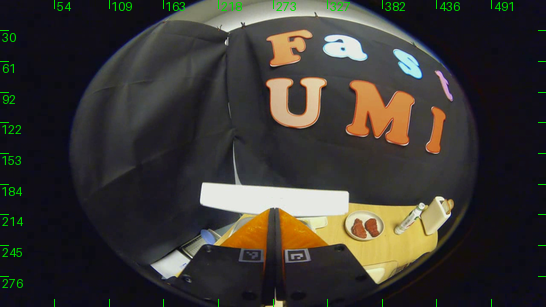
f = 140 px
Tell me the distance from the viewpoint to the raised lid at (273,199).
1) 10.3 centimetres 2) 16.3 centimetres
2
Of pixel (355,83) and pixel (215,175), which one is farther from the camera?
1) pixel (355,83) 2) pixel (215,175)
2
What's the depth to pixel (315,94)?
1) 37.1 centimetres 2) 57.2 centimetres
2
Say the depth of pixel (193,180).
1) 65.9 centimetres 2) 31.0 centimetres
1
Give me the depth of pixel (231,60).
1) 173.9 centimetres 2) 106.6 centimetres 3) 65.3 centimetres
3
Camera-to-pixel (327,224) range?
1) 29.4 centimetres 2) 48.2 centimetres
2
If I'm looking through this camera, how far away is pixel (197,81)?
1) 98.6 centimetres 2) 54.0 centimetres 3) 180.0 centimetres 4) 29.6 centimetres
2
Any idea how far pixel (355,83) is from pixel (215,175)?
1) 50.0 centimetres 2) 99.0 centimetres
2
